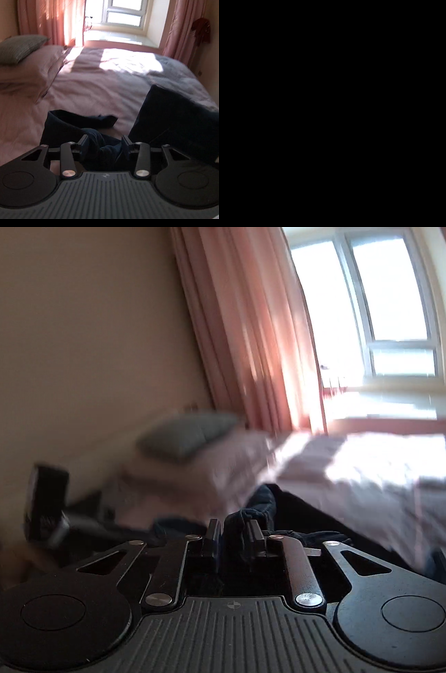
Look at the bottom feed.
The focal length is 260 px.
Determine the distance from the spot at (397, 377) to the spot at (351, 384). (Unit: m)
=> 0.46 metres
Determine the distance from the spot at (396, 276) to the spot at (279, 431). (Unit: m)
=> 1.82 metres
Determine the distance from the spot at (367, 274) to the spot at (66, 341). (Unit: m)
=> 2.38 metres
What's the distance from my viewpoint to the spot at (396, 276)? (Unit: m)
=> 1.41 metres
